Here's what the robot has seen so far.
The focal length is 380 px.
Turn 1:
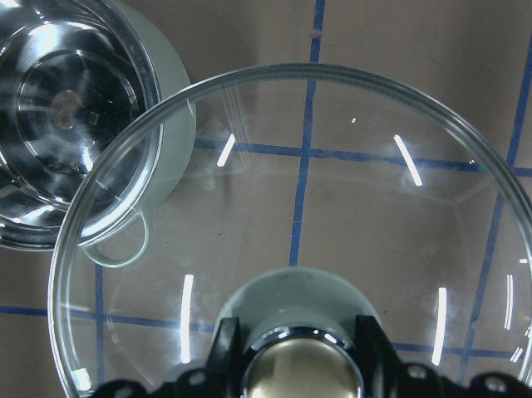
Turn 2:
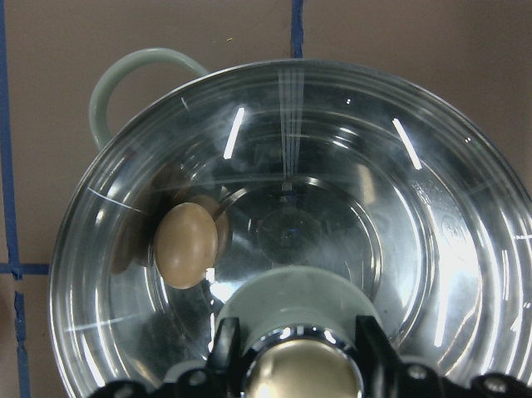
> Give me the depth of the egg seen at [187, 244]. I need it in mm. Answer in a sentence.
From the viewpoint of this photo, the egg seen at [187, 244] is 246 mm away.
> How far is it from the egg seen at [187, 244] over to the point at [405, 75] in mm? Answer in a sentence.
The straight-line distance between the egg seen at [187, 244] and the point at [405, 75] is 211 mm.
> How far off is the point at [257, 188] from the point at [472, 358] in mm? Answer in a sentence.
The distance separating the point at [472, 358] and the point at [257, 188] is roughly 164 mm.
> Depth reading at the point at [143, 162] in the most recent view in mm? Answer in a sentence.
The point at [143, 162] in the most recent view lies at roughly 197 mm from the camera.
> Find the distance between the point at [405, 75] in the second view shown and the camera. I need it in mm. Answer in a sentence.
The point at [405, 75] in the second view shown sits 303 mm from the camera.
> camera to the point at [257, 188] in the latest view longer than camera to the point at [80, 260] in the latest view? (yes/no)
yes
